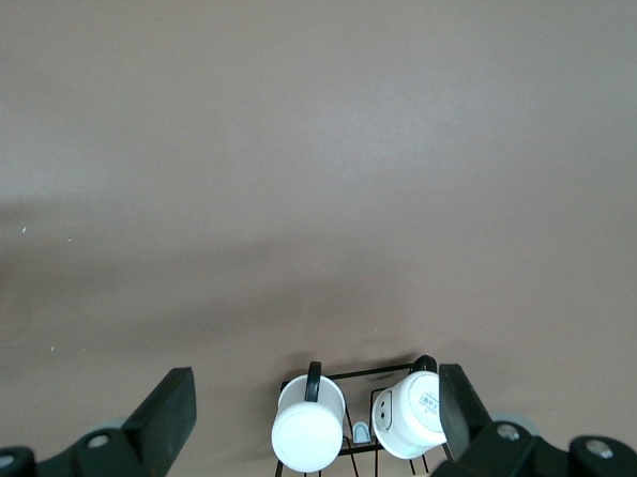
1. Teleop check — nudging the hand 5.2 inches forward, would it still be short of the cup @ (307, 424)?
yes
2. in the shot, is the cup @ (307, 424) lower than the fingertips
yes
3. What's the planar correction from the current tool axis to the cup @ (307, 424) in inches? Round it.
left: 1; down: 9
